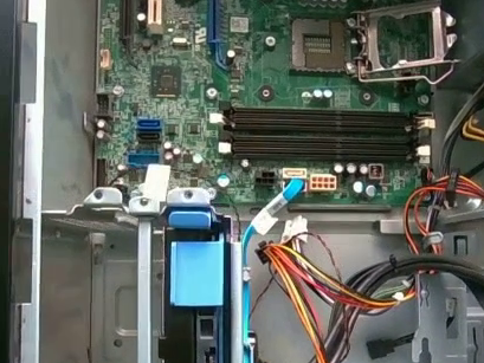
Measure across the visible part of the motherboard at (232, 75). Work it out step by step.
Real size ≈ 22.3 cm
Edges: (98, 75), (407, 75)
Size in the image = 407 - 98 = 309 px
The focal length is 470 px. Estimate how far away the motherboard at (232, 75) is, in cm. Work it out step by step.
Distance from the camera = focal length · real size / size in the image = 470 · 22.3 / 309 = 33.9 cm
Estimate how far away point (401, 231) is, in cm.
34.8
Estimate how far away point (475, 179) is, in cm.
36.3
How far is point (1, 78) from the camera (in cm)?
17.1
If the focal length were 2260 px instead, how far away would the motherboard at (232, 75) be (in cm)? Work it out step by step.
Distance from the camera = focal length · real size / size in the image = 2260 · 22.3 / 309 = 163.1 cm
